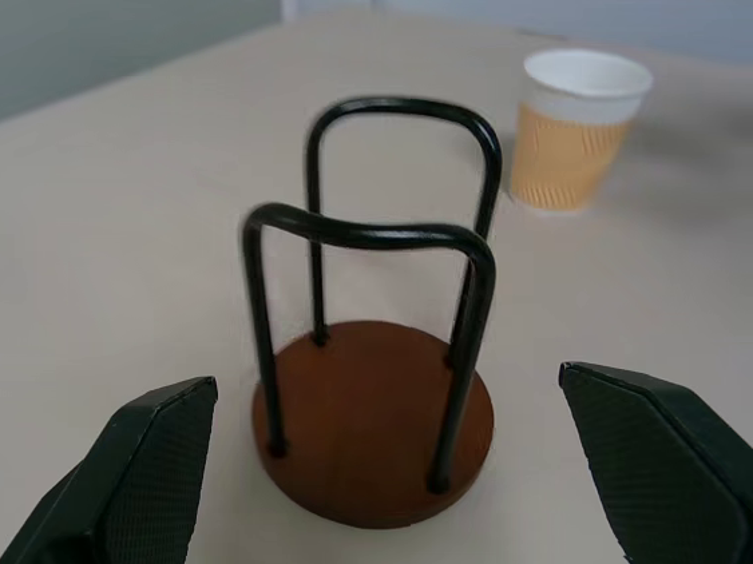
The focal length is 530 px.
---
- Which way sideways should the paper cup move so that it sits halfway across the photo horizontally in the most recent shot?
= left
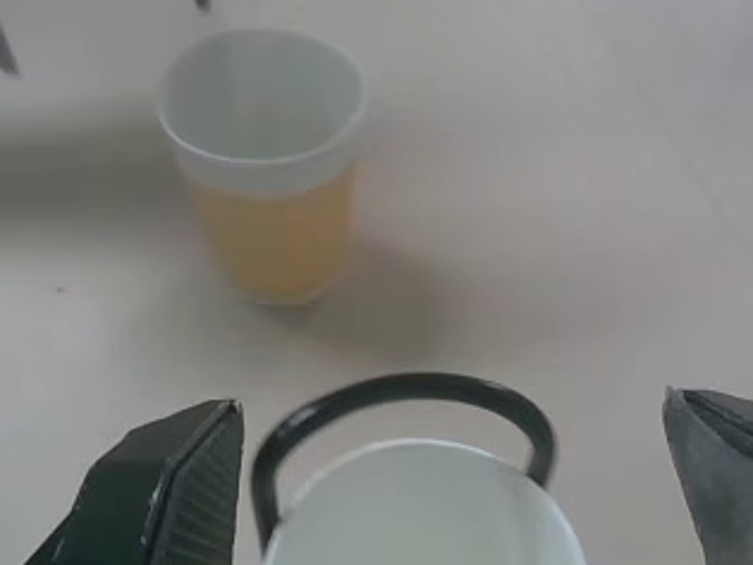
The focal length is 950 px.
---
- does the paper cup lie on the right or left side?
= left
